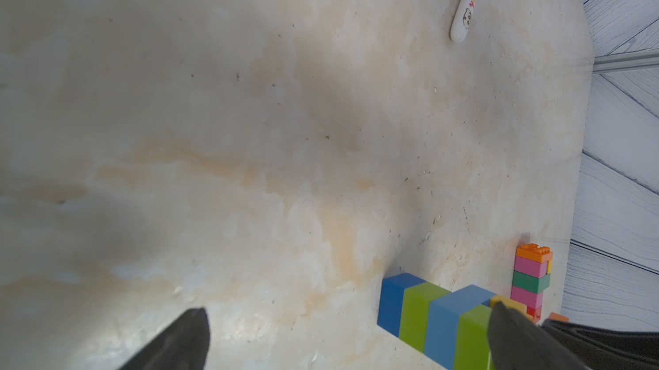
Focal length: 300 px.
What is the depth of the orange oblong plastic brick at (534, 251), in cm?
40.3
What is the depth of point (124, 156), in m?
0.10
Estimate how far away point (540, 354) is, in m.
0.07
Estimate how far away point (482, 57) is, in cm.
29.9
